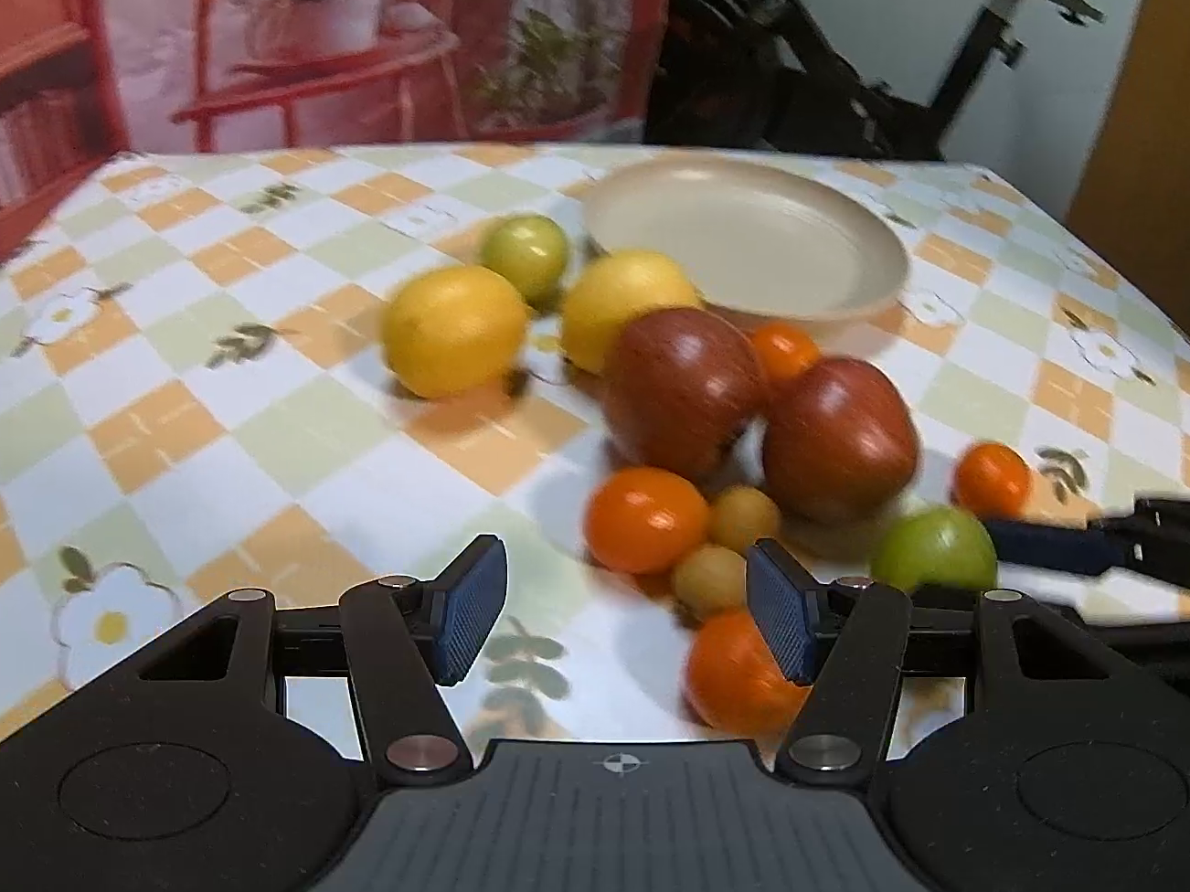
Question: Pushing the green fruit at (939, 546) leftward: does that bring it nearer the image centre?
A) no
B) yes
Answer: B

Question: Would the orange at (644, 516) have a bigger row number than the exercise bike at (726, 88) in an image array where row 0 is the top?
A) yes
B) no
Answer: A

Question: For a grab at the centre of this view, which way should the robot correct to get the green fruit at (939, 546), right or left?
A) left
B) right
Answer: B

